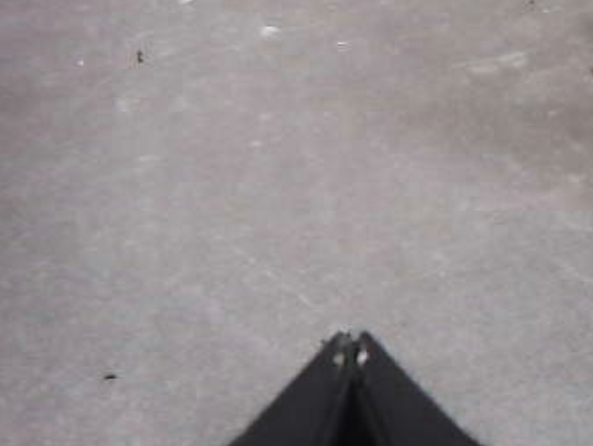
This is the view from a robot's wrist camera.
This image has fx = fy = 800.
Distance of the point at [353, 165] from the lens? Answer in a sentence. Looking through the camera, the point at [353, 165] is about 36 centimeters away.
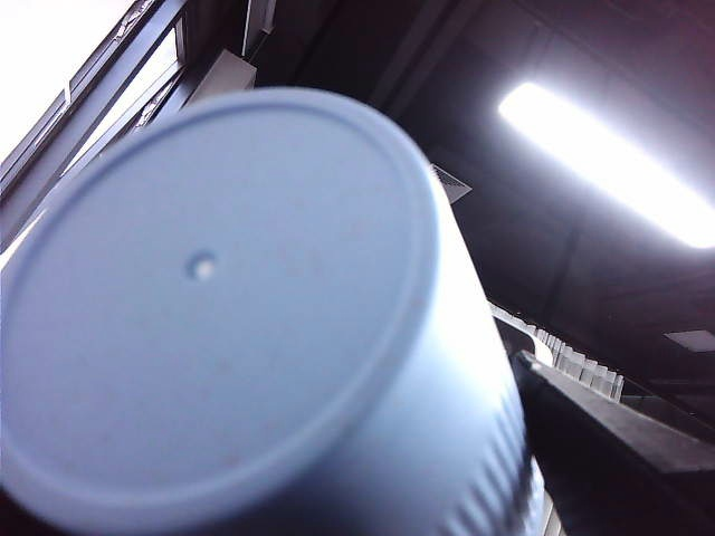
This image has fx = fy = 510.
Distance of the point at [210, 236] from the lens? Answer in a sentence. Looking through the camera, the point at [210, 236] is about 8 centimeters away.
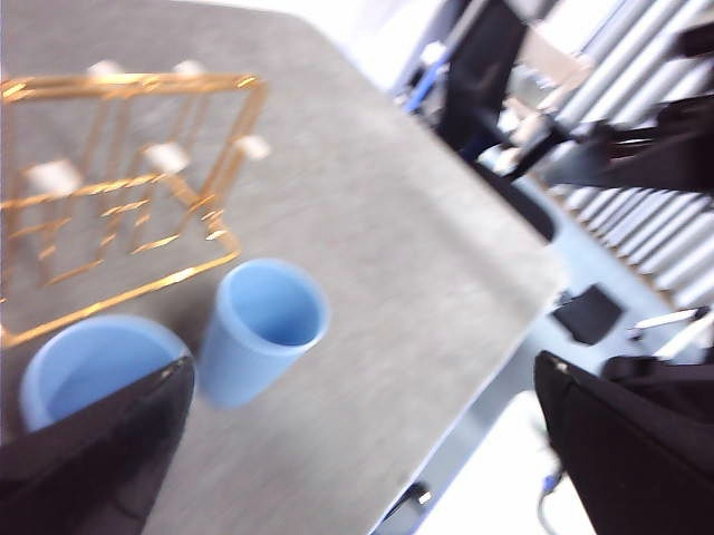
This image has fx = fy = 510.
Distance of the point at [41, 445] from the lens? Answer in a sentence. Looking through the camera, the point at [41, 445] is about 9 centimeters away.
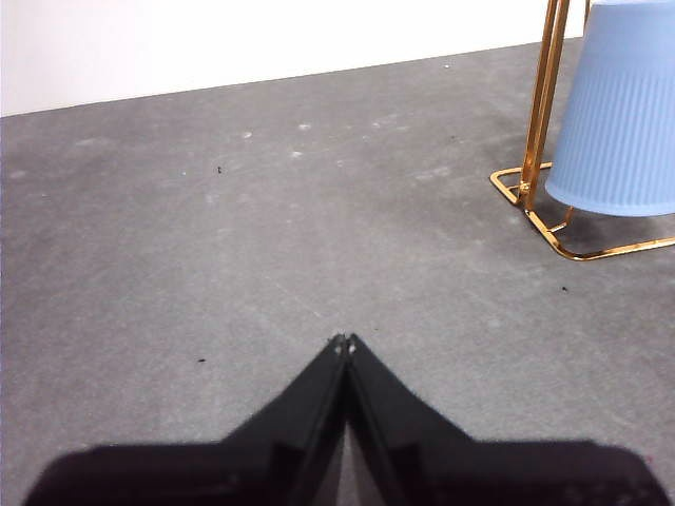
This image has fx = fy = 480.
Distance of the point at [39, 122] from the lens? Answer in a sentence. Looking through the camera, the point at [39, 122] is about 63 centimeters away.
